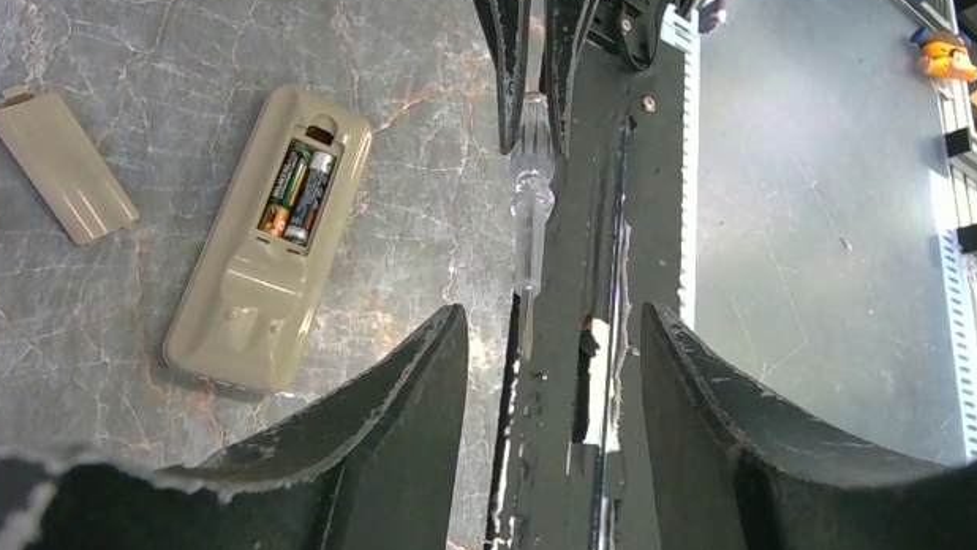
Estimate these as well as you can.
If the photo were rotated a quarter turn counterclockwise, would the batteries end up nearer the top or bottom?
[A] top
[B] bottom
[B] bottom
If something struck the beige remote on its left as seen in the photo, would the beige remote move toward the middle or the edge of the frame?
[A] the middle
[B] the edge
[A] the middle
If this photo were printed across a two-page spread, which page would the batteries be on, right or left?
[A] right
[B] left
[B] left
